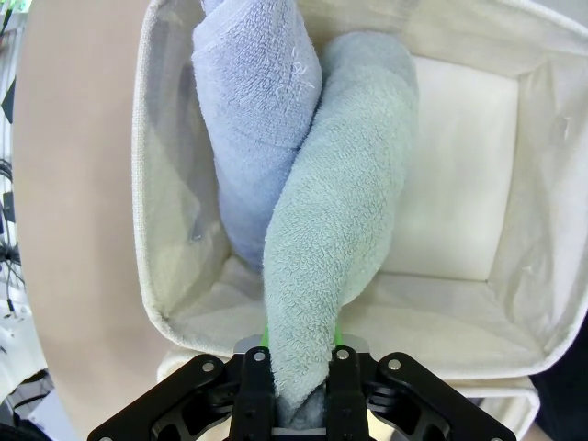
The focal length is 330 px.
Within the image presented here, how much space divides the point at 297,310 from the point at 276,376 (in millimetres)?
23

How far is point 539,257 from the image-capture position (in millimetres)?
207

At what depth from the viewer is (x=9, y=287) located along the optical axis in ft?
1.883

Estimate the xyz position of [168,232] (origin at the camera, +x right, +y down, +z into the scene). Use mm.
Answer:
(-78, 3, 198)

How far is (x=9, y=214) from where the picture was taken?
0.516 meters

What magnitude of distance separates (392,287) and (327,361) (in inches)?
7.69

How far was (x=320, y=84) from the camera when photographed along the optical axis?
0.168 m

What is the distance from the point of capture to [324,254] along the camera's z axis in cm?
11.9

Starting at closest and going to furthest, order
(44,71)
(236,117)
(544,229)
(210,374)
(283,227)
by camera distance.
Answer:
(210,374), (283,227), (236,117), (544,229), (44,71)

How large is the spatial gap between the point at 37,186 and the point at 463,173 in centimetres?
48.8

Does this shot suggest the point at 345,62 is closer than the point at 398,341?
Yes

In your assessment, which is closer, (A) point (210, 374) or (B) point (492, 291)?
(A) point (210, 374)

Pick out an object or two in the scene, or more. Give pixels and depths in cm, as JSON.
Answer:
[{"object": "light blue triangle-folded terry towel", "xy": [257, 101], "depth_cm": 15.3}, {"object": "grey-teal triangle-folded terry towel", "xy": [335, 266], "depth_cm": 11.9}]

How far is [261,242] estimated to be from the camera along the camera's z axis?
258 mm

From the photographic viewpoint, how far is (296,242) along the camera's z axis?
122 millimetres

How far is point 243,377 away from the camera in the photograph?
0.313 ft

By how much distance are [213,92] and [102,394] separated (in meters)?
0.503

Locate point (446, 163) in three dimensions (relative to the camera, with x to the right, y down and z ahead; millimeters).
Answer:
(134, -56, 269)
